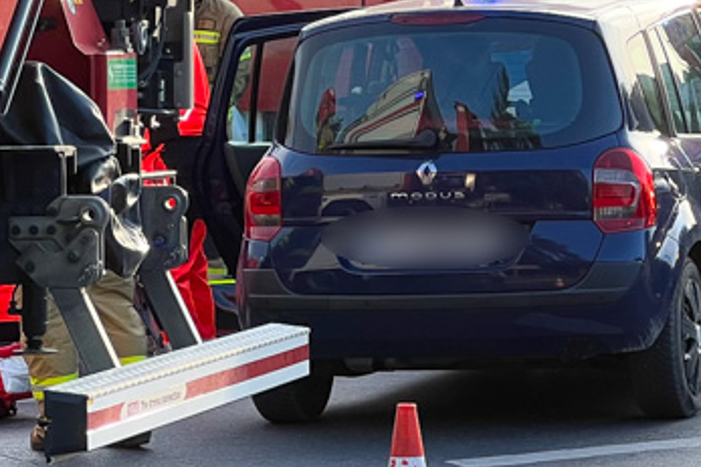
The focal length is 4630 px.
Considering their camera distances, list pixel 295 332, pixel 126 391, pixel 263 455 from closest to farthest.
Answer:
pixel 126 391 < pixel 295 332 < pixel 263 455

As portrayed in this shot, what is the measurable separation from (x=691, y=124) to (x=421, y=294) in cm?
218

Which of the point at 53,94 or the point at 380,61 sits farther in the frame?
the point at 380,61

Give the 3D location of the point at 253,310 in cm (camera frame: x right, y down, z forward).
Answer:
(-40, 31, 1887)

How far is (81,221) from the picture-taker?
1366cm

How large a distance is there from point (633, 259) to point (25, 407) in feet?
14.3

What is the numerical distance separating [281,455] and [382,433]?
3.66ft

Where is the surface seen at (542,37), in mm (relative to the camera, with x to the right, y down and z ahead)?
(769, -786, 18583)

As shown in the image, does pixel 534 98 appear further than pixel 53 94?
Yes

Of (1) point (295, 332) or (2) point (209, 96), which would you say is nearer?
(1) point (295, 332)

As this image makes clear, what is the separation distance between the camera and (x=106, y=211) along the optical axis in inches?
542

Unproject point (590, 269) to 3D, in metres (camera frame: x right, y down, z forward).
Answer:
(0.93, 0.14, 17.90)

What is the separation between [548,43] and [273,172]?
4.14ft

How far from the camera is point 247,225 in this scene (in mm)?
19061

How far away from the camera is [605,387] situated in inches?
843

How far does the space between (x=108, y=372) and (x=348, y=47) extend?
21.5 ft

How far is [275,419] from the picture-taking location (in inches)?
771

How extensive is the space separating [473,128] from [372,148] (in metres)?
0.46

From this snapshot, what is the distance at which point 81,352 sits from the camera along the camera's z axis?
43.6ft

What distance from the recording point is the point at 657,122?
1894cm

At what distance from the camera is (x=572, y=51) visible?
18.5 m

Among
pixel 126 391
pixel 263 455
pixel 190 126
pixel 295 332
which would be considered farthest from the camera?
pixel 190 126

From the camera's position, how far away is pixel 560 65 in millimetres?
18465
